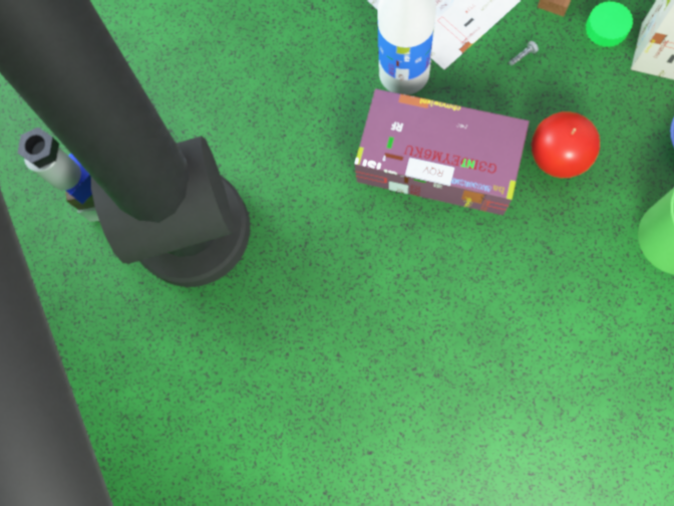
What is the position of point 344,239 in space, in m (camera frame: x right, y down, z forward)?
(0.009, -0.016, 0.863)

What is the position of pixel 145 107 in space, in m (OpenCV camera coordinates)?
(-0.154, -0.117, 0.601)

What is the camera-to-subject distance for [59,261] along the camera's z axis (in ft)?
2.886

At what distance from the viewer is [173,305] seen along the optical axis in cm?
85.8

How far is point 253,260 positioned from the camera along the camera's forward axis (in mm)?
865

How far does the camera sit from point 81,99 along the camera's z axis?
0.530 m

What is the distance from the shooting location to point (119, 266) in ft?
2.866

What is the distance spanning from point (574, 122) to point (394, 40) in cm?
21.3

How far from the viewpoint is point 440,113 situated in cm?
82.7

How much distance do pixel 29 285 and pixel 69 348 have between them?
62.8 centimetres

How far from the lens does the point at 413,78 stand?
0.863 meters

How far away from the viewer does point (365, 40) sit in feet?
3.024

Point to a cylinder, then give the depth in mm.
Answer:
(57,170), 741 mm

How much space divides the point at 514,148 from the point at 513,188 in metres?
0.046

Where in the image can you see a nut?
[32, 142]

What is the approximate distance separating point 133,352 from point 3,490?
0.626 meters
